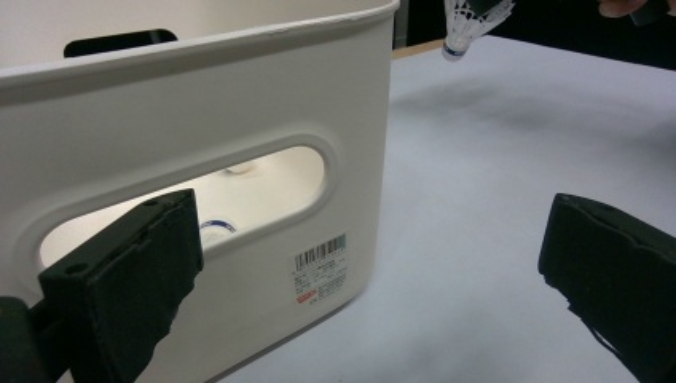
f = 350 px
Query: Which one is deeper in the image, the white bin near (241, 134) or the paper barcode label near (319, 276)?
Result: The paper barcode label.
Query: Between the white bin near (241, 134) and the paper barcode label near (319, 276), what's the distance?
Result: Approx. 0.08 meters.
Query: Looking at this photo, what's the depth of the point at (565, 179)?
Result: Approx. 0.29 meters.
